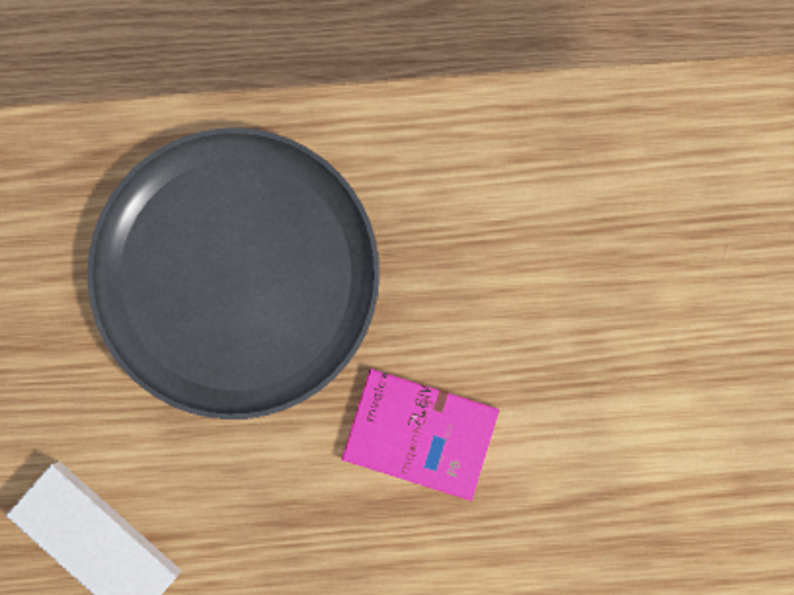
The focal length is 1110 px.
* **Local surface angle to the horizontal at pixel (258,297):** 0 deg
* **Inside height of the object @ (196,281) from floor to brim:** 1.1 cm
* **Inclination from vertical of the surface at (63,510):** 90 deg
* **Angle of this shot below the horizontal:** 86 deg
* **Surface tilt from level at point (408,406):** 0 deg
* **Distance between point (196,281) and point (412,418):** 12.7 cm
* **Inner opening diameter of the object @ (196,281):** 13.7 cm
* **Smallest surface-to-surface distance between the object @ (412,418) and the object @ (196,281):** 1.1 cm
